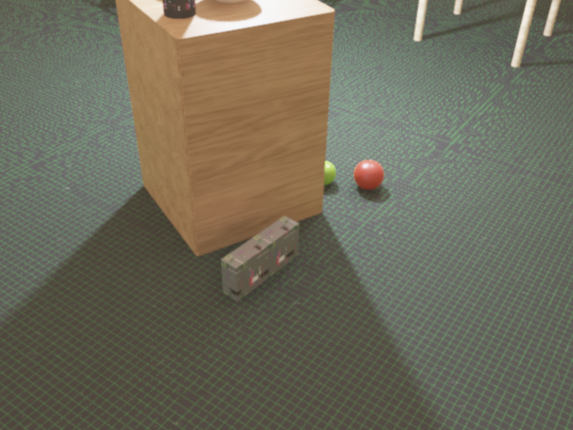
Q: For this image, determine the depth of point column 224, row 193. Give it in feet. Return JSON.
A: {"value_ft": 4.1}
Q: Depth-wise, the box near column 259, row 258 or point column 398, row 17: which comes first? Return JSON.
A: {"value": "box near column 259, row 258"}
Q: Tell me how far into the scene point column 330, row 187 sits, measured from the camera. Give it in feet. Return JSON.
A: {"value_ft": 5.0}
Q: Could you work out the distance between the box near column 259, row 258 and point column 330, row 187? Give it in feet. Return JSON.
A: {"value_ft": 1.3}
Q: Point column 156, row 103 — depth? Give it in feet. Return JSON.
A: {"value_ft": 4.1}
Q: From where this photo was taken, how far away is point column 172, row 218? Give it in feet. Return JSON.
A: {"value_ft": 4.6}
Q: Could you work out the distance between point column 398, row 17 and point column 159, row 174? Give it in feet. Return JSON.
A: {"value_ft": 5.1}
